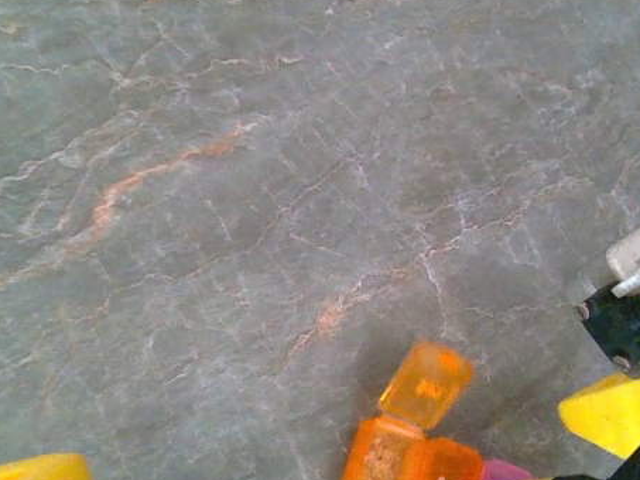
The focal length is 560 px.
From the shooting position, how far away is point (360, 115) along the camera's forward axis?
308mm

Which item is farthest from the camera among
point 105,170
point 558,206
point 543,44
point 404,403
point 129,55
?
point 543,44

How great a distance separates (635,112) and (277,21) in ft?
0.806

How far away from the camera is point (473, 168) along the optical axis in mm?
317

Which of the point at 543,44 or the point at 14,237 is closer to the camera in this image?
the point at 14,237

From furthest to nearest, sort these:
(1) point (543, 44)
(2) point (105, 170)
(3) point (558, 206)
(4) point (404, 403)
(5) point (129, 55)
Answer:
(1) point (543, 44)
(3) point (558, 206)
(5) point (129, 55)
(2) point (105, 170)
(4) point (404, 403)

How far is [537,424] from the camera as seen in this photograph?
27.8 cm

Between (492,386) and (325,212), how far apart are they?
124mm

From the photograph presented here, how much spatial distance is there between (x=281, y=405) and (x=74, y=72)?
0.183 meters

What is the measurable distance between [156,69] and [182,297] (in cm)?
11.5

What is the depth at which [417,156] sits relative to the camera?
310mm

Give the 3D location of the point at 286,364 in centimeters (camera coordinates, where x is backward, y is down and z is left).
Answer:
(-25.4, 5.8, 1.5)

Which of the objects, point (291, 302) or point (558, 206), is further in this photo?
point (558, 206)

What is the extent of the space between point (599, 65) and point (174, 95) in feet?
0.922

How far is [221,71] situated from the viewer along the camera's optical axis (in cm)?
29.3

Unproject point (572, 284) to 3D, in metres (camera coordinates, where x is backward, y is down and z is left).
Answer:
(-0.172, 0.014, -0.081)

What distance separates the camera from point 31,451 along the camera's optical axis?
0.711ft

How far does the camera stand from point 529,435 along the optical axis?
0.275 meters

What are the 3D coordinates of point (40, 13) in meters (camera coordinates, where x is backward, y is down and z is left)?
(-0.276, -0.107, 0.132)

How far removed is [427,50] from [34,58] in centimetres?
20.9

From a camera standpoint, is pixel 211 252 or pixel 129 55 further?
pixel 129 55

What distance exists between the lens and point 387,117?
1.024 feet

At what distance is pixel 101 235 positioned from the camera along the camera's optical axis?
0.251 m
